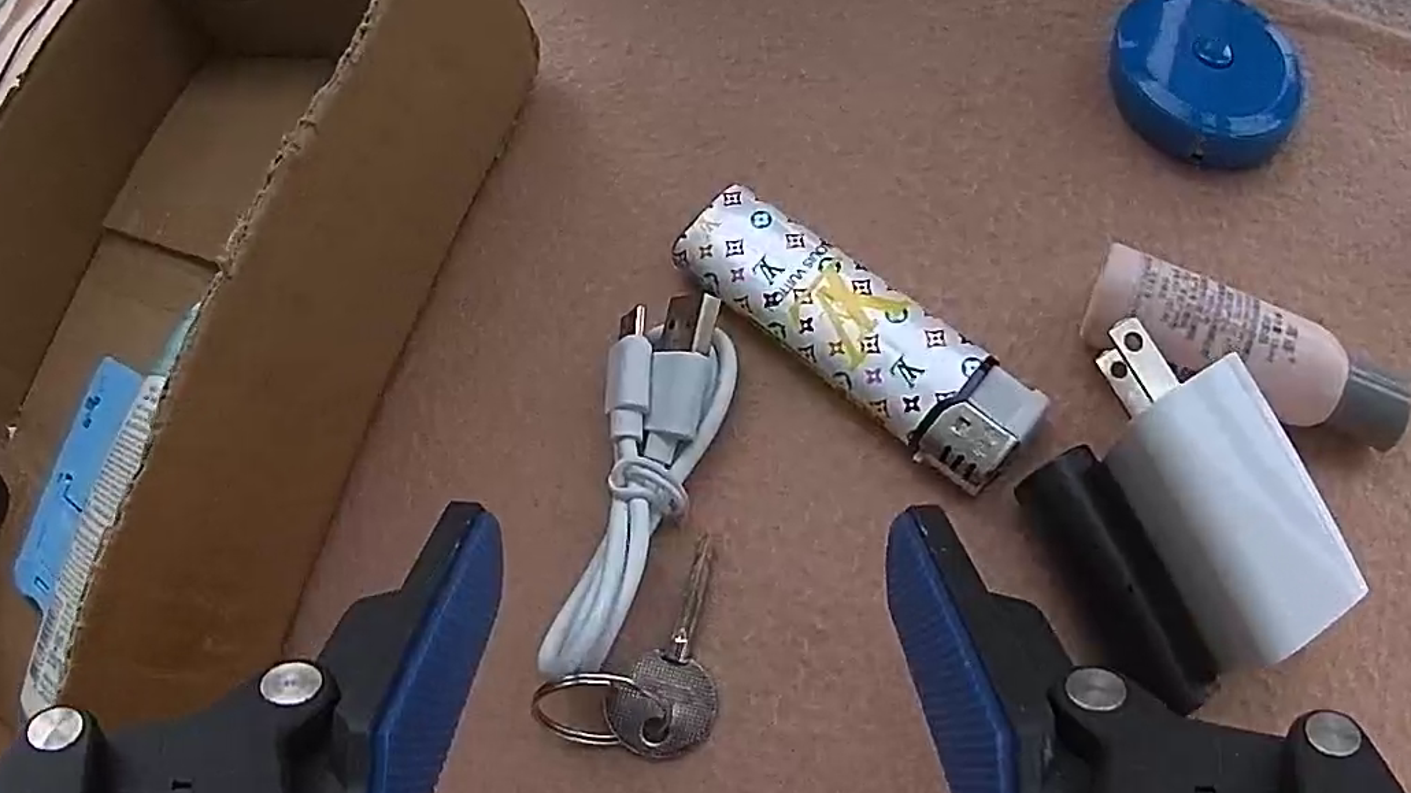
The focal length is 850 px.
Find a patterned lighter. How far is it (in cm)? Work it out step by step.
Pixel: (873, 343)
Edge pixels: (823, 377), (891, 290)
Span in pixels = √((891 − 823)² + (377 − 290)²) = 110 px
Real span ≈ 2.1 cm
Distance = focal length × real span ÷ span in pixels = 850 × 2.1 ÷ 110 = 16.2 cm
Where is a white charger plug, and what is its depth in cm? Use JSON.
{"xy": [1260, 564], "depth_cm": 10.0}
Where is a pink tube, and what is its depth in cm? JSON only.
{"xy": [1200, 318], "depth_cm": 13.3}
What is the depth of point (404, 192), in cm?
17.6
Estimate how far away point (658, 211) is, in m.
0.195
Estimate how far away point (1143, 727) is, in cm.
6.7
